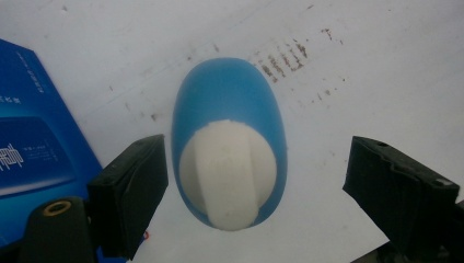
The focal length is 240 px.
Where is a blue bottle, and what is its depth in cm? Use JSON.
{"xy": [230, 144], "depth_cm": 7.4}
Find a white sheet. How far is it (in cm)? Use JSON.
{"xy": [384, 82], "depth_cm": 26.4}
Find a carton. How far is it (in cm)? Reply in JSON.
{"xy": [34, 148], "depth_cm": 19.4}
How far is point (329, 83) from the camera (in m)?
0.264
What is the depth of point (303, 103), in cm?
26.5
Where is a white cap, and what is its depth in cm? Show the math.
Location: (227, 171)
Edge pixels: (202, 212), (252, 128)
Size in pixels = √((252 − 202)² + (212 − 128)²) = 98 px
True size ≈ 3.1 cm
Depth = focal length × true size / size in pixels = 240 × 3.1 / 98 = 7.6 cm
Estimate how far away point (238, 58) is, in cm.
25.7
